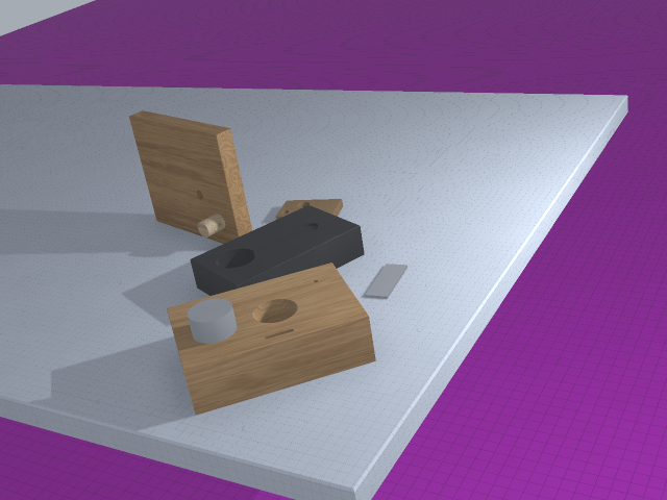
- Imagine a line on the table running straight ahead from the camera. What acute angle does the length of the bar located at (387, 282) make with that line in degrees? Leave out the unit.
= 27
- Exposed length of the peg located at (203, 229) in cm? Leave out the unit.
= 2.7
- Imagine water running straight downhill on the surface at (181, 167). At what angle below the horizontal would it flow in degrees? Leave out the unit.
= 90
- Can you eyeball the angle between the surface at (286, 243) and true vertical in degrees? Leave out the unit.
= 90
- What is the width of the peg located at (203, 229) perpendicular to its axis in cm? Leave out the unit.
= 2.1
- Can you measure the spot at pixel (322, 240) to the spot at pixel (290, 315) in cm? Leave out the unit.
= 15.0
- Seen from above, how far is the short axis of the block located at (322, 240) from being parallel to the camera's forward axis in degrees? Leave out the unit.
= 38
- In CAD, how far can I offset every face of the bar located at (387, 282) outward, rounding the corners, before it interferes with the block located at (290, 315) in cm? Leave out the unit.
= 2.9
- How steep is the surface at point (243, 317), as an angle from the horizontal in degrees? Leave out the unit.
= 0
